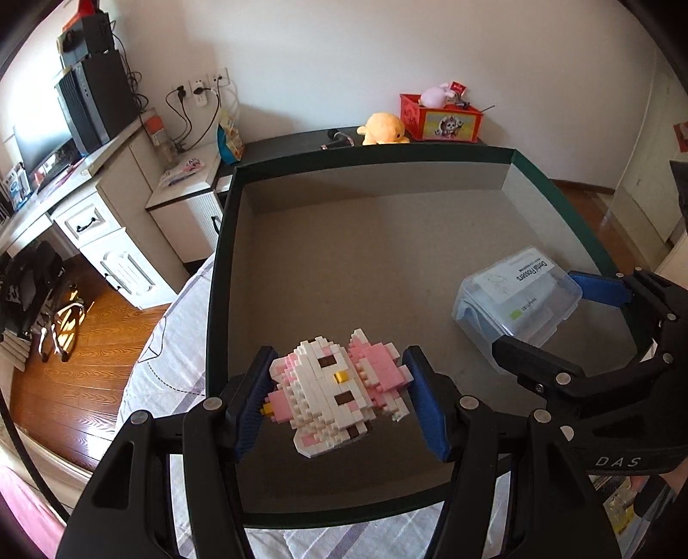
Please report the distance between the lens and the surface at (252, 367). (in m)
0.095 metres
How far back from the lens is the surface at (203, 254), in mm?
1044 millimetres
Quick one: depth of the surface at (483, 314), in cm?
13.3 centimetres
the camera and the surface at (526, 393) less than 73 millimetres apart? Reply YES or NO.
NO
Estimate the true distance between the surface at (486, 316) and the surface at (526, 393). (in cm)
6.6 centimetres
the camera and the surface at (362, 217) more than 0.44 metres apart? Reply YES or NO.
NO
